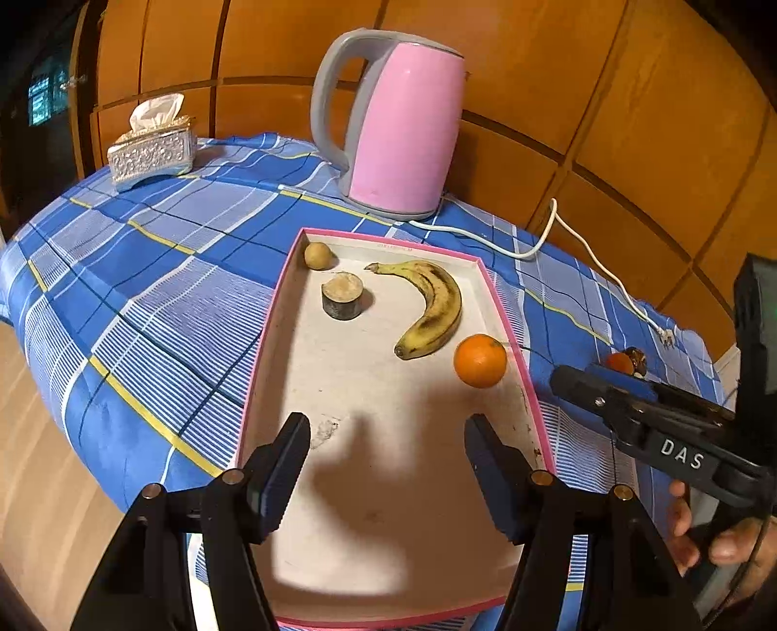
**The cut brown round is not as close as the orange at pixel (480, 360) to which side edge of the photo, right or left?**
right

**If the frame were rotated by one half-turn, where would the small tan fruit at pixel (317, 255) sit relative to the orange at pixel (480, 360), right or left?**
right

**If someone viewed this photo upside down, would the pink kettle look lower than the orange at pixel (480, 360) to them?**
yes

